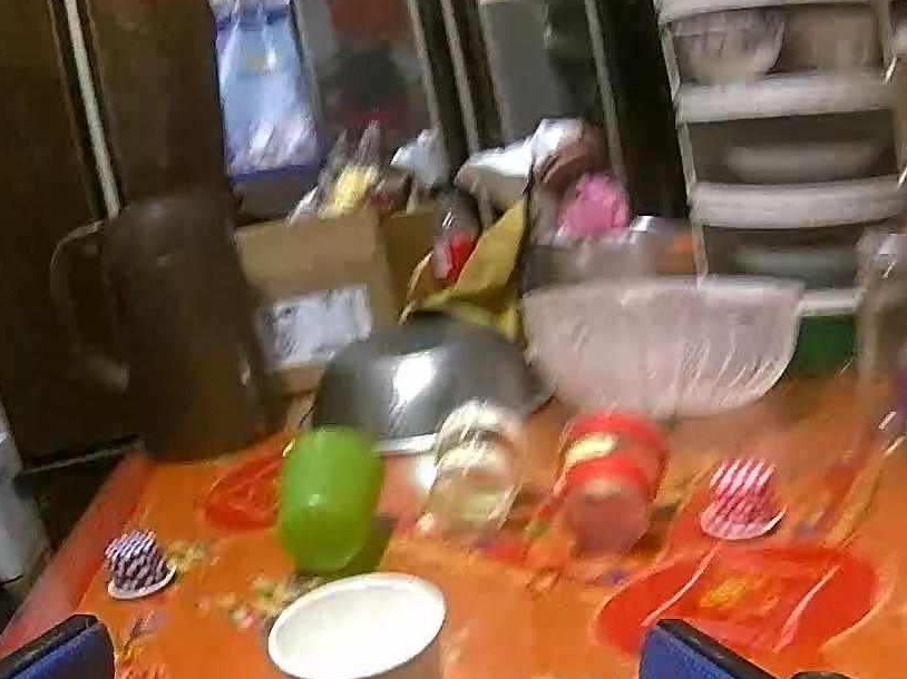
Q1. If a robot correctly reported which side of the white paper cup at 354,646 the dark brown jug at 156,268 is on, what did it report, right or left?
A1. Left

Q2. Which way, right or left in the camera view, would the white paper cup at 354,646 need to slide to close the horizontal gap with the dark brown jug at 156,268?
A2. Left

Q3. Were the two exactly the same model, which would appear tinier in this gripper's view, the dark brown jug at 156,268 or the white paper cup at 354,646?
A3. The dark brown jug

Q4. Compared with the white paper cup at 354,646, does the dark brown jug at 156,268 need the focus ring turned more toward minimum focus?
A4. No

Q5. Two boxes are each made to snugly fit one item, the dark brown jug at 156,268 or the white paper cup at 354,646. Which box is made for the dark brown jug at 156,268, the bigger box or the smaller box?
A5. The bigger box

